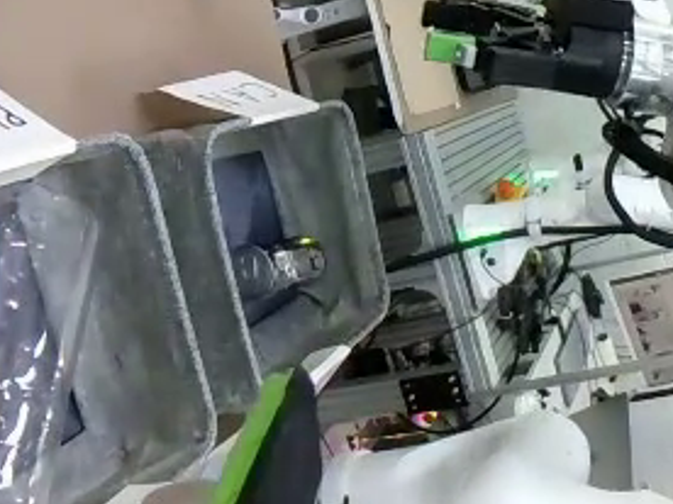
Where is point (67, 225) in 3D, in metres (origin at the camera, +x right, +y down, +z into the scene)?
(-0.178, -0.016, 0.562)

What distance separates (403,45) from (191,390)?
1299 millimetres

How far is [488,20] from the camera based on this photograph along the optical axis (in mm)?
663

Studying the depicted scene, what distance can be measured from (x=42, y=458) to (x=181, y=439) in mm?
93

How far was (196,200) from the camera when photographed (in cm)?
59.4

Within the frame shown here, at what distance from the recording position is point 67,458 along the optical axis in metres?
0.55

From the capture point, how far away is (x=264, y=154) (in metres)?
0.82

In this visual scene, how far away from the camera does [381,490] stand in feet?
2.55

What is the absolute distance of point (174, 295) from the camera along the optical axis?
0.56m

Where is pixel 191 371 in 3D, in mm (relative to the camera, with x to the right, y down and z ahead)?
(-96, 77, 567)

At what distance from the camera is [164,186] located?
58.7 centimetres

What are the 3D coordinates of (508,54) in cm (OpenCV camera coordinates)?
(13.0, -15.2, 65.5)

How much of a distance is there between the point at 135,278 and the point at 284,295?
0.935ft

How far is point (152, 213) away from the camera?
55.8 centimetres

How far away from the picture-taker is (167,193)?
0.59m
